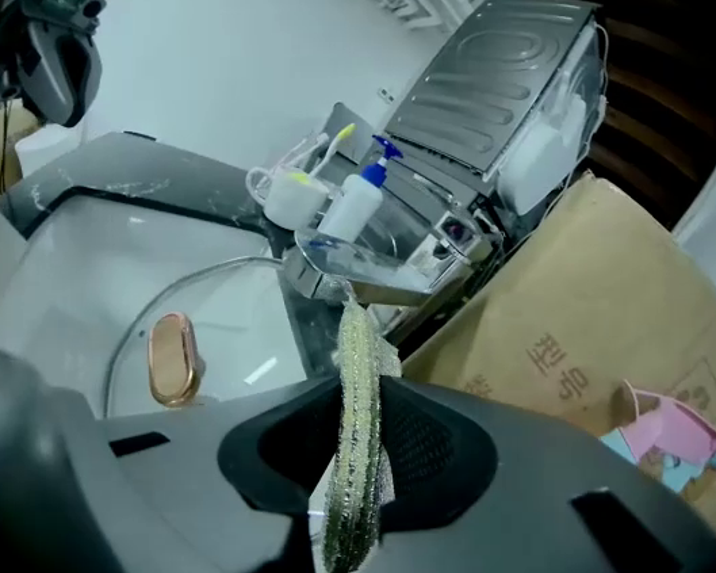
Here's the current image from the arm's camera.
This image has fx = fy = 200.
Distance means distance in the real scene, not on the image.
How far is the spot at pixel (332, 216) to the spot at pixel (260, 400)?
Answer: ~0.216 metres
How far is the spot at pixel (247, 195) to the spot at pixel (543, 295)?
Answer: ~0.466 metres
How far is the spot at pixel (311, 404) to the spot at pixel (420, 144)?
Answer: ~0.700 metres
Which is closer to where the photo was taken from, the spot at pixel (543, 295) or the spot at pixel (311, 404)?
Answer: the spot at pixel (311, 404)
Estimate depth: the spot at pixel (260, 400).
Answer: ~0.075 metres
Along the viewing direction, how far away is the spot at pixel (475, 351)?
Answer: ~0.175 metres
